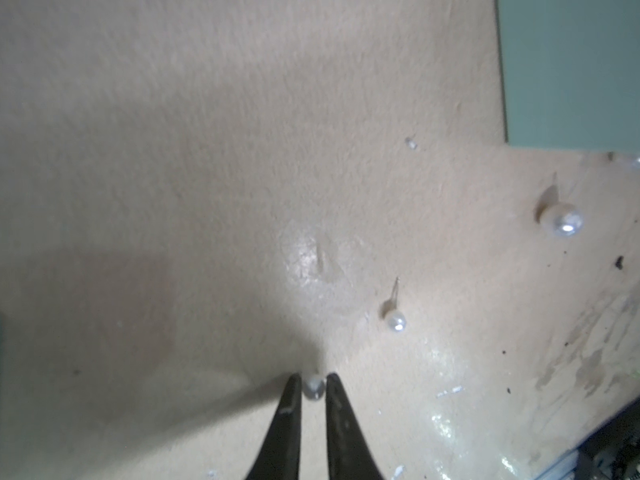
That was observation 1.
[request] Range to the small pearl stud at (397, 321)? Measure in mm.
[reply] Close to 98mm.
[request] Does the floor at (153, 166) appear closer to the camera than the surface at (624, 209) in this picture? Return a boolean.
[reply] True
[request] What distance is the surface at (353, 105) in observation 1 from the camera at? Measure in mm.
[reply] Estimated at 71mm.
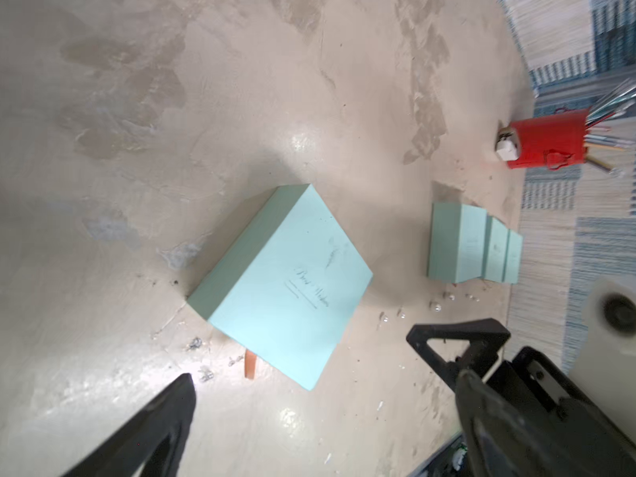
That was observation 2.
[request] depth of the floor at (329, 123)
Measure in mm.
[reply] Somewhere near 209mm.
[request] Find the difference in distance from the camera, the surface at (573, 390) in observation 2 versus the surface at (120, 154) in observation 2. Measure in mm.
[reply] Just about 50mm.
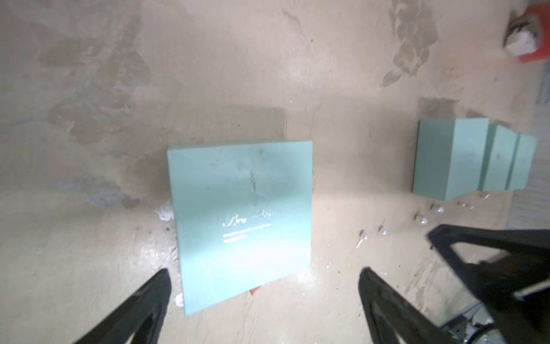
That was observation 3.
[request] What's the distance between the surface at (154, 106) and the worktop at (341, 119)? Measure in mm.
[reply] Just about 157mm.
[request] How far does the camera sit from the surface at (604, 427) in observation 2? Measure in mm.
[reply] 148mm, roughly.
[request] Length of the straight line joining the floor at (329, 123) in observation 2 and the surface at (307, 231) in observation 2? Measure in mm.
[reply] It's about 95mm.
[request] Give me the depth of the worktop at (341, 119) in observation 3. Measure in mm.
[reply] Looks like 185mm.
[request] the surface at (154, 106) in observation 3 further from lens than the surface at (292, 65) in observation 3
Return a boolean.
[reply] False
